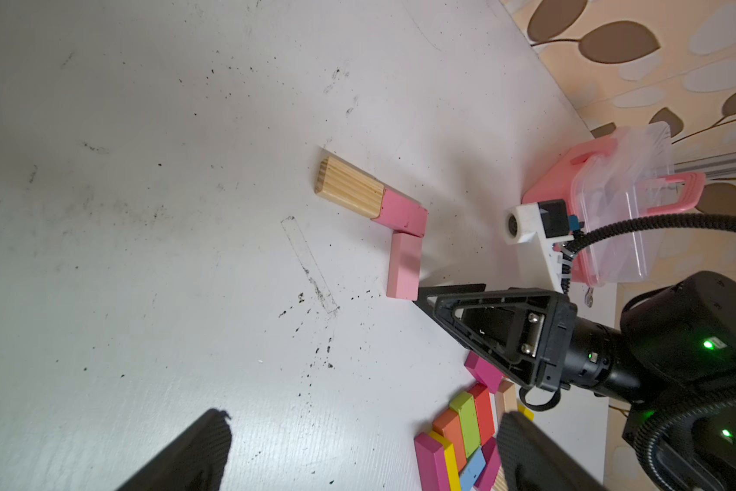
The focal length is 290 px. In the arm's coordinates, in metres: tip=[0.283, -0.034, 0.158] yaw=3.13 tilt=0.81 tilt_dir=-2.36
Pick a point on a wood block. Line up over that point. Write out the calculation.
Wood block: pixel (345, 185)
Going straight down, the gripper lands at: (246, 347)
Offset right in the picture ≈ 0.072 m
Offset up in the picture ≈ 0.120 m
Picture right, in the arm's axes = (cos(yaw), sin(yaw)) = (cos(3.13), sin(3.13)) = (-1.000, 0.012)
Picture up, in the arm's axes = (-sin(yaw), cos(yaw)) = (-0.012, -1.000)
Move = offset right · picture right + offset up · picture up = 0.072 · (-1.000, 0.012) + 0.120 · (-0.012, -1.000) = (-0.073, -0.119) m
Goal = tip + move = (0.283, -0.034) + (-0.073, -0.119) = (0.210, -0.153) m
Distance to move = √((-0.073)² + (-0.119)²) = 0.140 m
Lined up to begin with (within 0.02 m)? 0.140 ≥ 0.02, so no
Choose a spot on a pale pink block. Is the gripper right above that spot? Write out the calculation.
Pale pink block: pixel (406, 245)
Going straight down, the gripper lands at: (246, 347)
Offset right in the picture ≈ 0.142 m
Offset up in the picture ≈ 0.078 m
Picture right, in the arm's axes = (cos(yaw), sin(yaw)) = (cos(3.13), sin(3.13)) = (-1.000, 0.012)
Picture up, in the arm's axes = (-sin(yaw), cos(yaw)) = (-0.012, -1.000)
Move = offset right · picture right + offset up · picture up = 0.142 · (-1.000, 0.012) + 0.078 · (-0.012, -1.000) = (-0.143, -0.076) m
Goal = tip + move = (0.283, -0.034) + (-0.143, -0.076) = (0.140, -0.110) m
Distance to move = √((-0.143)² + (-0.076)²) = 0.162 m
Lined up (within 0.02 m)? 0.162 ≥ 0.02, so no
